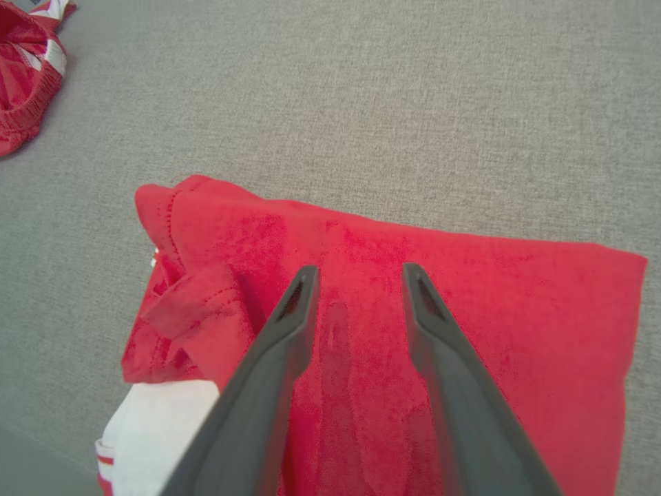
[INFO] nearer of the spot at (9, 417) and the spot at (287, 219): the spot at (287, 219)
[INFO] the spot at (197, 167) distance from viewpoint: 0.219 metres
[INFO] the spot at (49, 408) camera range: 0.214 metres
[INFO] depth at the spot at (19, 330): 0.232 metres
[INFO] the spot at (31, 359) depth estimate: 0.224 metres
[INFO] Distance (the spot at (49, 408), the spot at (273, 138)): 0.220 metres
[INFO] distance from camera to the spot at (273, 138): 0.209 metres
